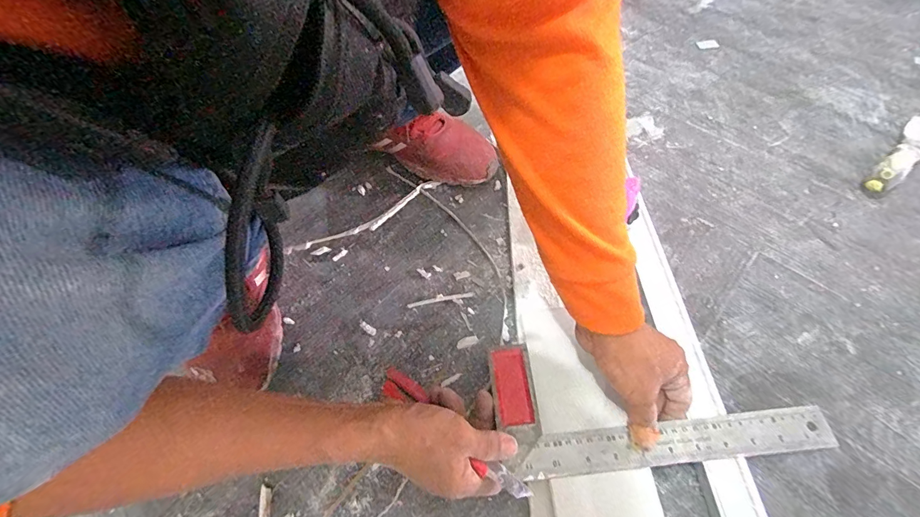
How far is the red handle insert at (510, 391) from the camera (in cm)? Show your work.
Edges: (505, 347), (518, 426)
True size: about 8.0 cm
Size in the image = sqrt((518 - 505)^2 + (426 - 347)^2) = 80 px
Focal length: about 400 px
Depth = focal length * true size / size in the image = 400 * 8.0 / 80 = 40.0 cm
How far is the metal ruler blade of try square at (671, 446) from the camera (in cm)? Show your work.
Edges: (521, 464), (832, 429)
True size: about 28.8 cm
Size in the image = sqrt((832 - 521)^2 + (464 - 429)^2) = 313 px
Depth = focal length * true size / size in the image = 400 * 28.8 / 313 = 36.8 cm
